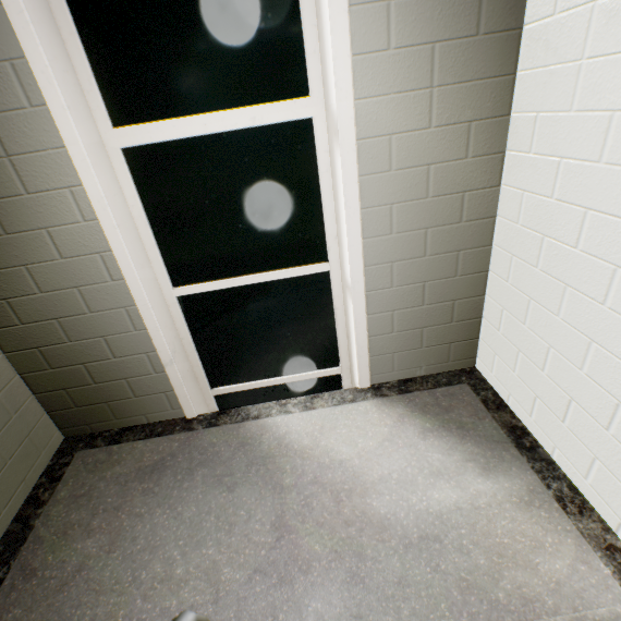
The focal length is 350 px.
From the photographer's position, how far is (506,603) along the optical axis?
52.2 inches

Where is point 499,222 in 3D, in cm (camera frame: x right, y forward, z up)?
(106, 200, 49)

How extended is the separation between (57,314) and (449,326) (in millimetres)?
2423

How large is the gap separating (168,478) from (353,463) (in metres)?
1.10

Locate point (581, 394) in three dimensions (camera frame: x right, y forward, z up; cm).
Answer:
(122, 157, -39)

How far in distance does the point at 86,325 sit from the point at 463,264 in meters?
2.29

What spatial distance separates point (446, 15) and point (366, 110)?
1.55 ft

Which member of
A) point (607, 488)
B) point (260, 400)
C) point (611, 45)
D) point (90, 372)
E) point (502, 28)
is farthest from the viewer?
point (260, 400)

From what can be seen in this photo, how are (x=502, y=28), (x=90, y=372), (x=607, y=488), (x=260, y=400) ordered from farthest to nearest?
(x=260, y=400) > (x=90, y=372) > (x=502, y=28) > (x=607, y=488)

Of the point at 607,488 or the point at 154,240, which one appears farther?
the point at 154,240

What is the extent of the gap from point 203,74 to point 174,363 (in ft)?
5.25

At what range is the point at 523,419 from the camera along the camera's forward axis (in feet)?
6.70

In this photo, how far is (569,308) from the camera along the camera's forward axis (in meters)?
1.57

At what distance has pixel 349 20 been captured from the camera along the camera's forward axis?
152cm

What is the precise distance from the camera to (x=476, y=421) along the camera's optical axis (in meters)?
2.11

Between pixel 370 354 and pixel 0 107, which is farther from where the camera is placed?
pixel 370 354

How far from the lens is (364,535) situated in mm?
1610

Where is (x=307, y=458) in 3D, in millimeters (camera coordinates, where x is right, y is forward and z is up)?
(-17, 2028, -879)

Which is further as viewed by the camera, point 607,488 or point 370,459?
point 370,459

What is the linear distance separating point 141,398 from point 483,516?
2142mm

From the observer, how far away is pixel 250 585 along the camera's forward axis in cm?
149

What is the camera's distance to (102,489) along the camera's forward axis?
2017 millimetres

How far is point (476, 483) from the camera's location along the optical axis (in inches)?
69.5
